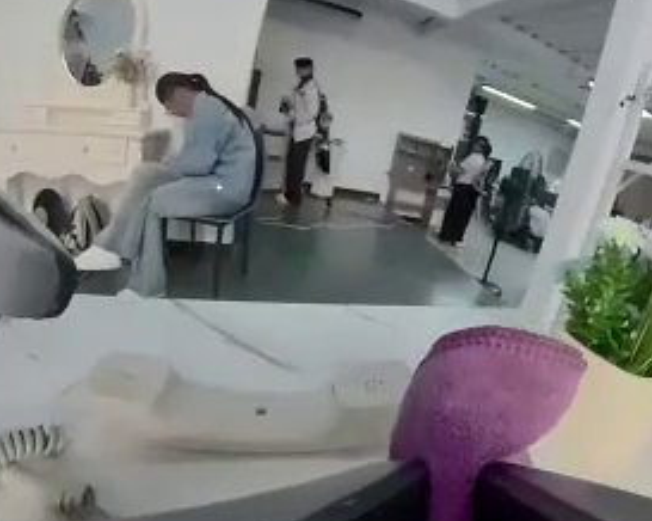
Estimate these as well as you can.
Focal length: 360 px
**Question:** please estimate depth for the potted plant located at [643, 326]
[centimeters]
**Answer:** About 18.2 cm.

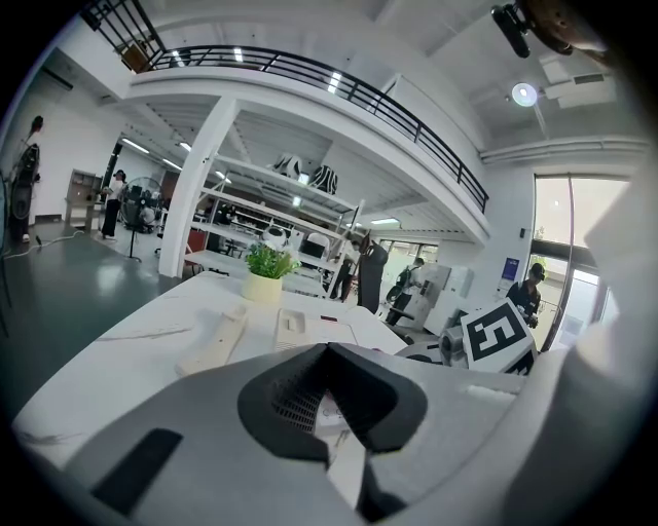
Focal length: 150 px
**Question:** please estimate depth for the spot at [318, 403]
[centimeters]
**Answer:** About 8.3 cm.

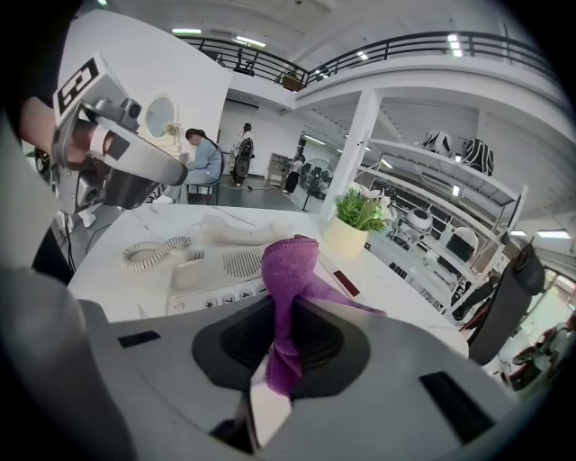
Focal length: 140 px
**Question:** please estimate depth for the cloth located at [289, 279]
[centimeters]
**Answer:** About 10.3 cm.

